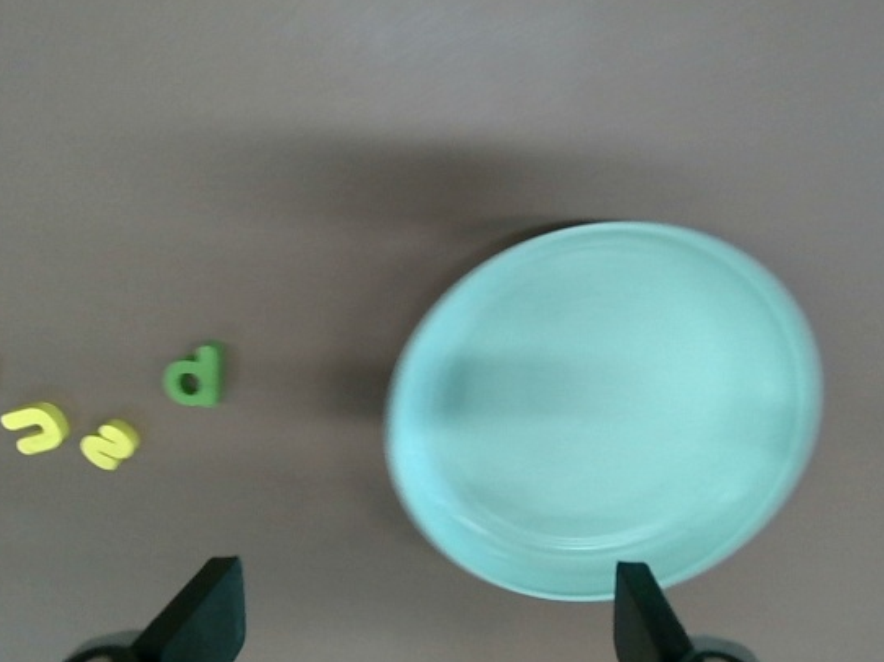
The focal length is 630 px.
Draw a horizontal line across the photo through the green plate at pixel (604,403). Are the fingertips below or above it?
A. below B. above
A
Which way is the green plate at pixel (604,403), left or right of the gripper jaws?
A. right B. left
A
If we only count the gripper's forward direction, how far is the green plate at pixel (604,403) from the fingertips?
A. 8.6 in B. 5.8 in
B
